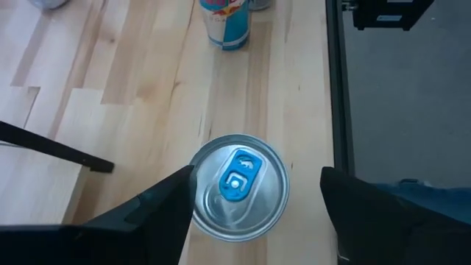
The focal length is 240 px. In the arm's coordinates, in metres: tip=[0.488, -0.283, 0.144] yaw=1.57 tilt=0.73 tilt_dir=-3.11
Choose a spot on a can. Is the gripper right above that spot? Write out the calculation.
Can: at (239, 185)
Going straight down, the gripper lands at: (259, 177)
Gap right in the image ≈ -0.009 m
Gap up in the image ≈ -0.003 m
Image right, in the arm's axes = (cos(yaw), sin(yaw)) = (cos(1.57), sin(1.57)) = (0.001, 1.000)
Image up, in the arm's axes = (-sin(yaw), cos(yaw)) = (-1.000, 0.001)
Move = gap right · image right + gap up · image up = -0.009 · (0.001, 1.000) + (-0.003) · (-1.000, 0.001) = (0.003, -0.009) m
New position = tip + move = (0.488, -0.283) + (0.003, -0.009) = (0.491, -0.292) m
Distance to move = √(0.003² + (-0.009)²) = 0.009 m
Lined up (within 0.02 m)? 0.009 < 0.02, so yes
